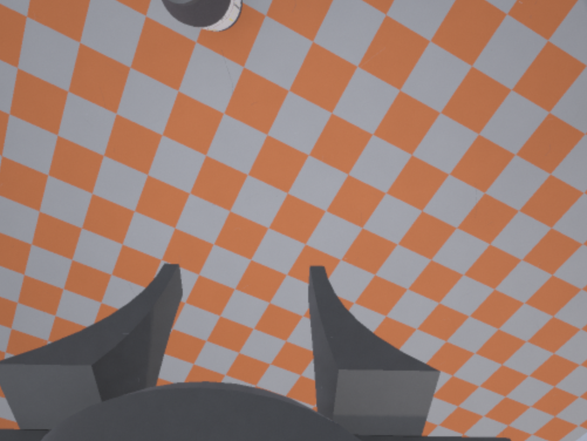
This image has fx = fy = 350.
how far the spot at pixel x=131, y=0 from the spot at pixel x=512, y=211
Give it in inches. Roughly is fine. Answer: It's about 19 in.
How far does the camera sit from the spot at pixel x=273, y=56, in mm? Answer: The depth is 351 mm.
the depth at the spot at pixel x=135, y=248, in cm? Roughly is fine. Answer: Roughly 45 cm from the viewpoint.
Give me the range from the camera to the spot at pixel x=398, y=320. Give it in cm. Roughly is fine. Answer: It's 52 cm away.
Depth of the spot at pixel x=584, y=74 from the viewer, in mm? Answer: The spot at pixel x=584, y=74 sits about 374 mm away.
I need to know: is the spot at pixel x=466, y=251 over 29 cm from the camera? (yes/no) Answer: yes
